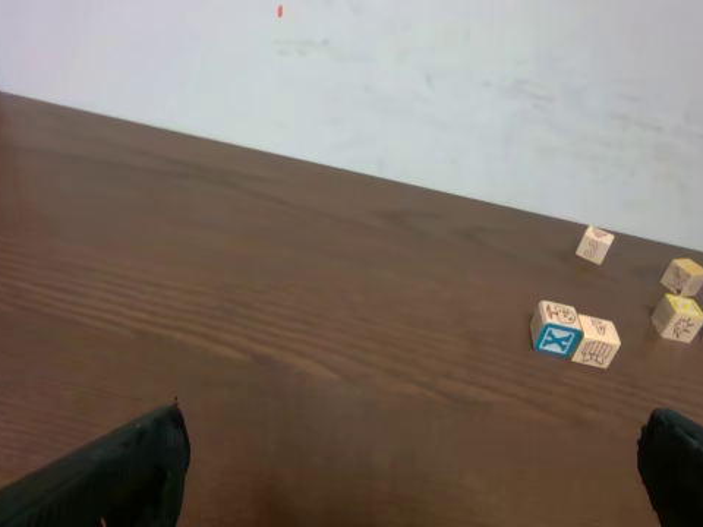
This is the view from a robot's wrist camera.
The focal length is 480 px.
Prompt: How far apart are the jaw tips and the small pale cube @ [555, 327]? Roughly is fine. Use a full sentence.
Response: The separation between the fingertips and the small pale cube @ [555, 327] measures 0.30 meters.

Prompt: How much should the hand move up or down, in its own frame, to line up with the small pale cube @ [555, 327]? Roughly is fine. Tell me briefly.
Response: Shift 0.14 meters down.

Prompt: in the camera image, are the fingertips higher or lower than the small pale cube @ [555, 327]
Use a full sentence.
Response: In the camera image, the fingertips appear lower than the small pale cube @ [555, 327].

